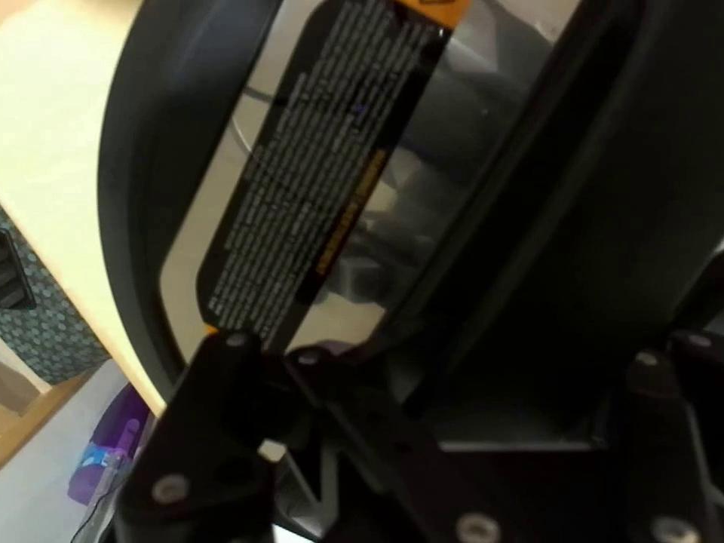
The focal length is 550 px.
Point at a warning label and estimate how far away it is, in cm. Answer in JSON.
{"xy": [372, 42], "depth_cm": 14.9}
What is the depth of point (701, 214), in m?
0.110
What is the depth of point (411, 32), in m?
0.146
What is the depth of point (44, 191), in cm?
50.7
